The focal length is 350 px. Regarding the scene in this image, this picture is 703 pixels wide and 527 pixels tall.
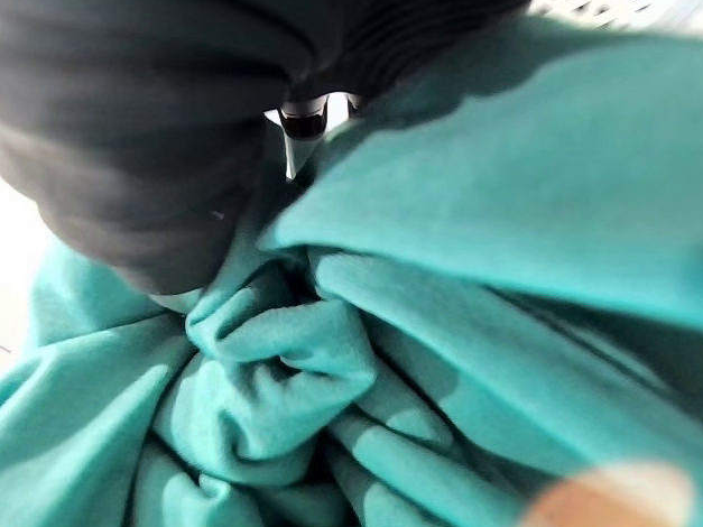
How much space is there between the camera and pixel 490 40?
6.6 centimetres

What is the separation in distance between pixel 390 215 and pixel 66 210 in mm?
76

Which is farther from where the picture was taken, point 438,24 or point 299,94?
point 299,94

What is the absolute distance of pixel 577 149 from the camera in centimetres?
7.4

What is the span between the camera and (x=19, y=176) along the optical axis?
0.244ft

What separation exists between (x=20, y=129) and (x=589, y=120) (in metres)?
0.106

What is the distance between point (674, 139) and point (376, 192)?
0.179 ft

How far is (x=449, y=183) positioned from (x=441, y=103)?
1.6 centimetres

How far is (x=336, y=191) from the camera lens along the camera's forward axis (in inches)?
3.22

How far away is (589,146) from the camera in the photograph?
7.4 centimetres

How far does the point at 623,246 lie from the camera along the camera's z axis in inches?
2.71

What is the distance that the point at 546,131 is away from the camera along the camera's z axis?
0.070 m

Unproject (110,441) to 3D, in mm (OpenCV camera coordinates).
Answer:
(-44, 33, 61)

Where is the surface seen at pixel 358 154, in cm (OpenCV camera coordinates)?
(0.1, -2.4, 8.0)

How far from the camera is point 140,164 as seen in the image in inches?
2.39

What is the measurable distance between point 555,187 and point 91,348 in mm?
100

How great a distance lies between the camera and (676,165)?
68 millimetres

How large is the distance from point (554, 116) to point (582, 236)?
0.023m

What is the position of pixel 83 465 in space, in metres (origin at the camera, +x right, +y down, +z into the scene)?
(-0.046, 0.035, 0.057)
